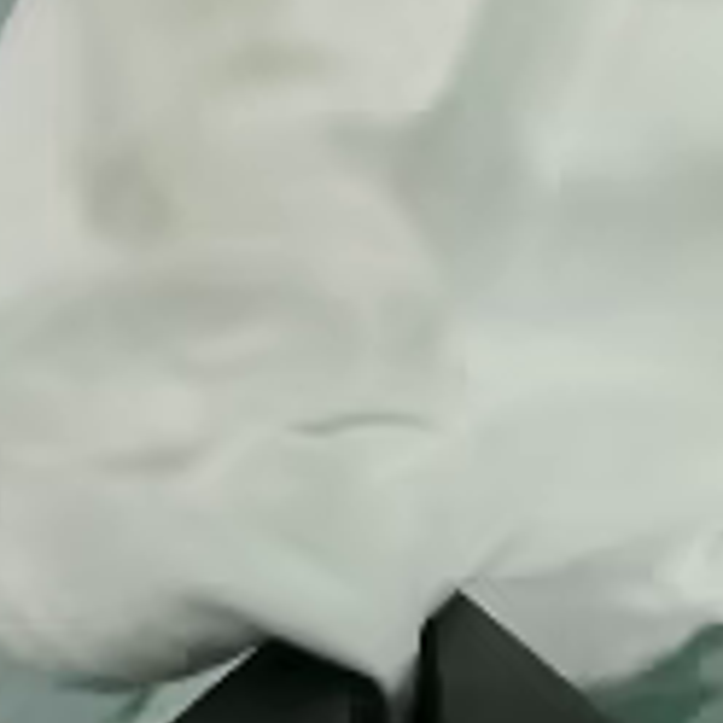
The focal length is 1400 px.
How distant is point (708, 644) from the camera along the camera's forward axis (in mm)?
452

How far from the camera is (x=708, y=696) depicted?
18.04 inches

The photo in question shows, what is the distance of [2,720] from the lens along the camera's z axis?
1.037 feet

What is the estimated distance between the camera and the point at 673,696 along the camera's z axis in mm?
448
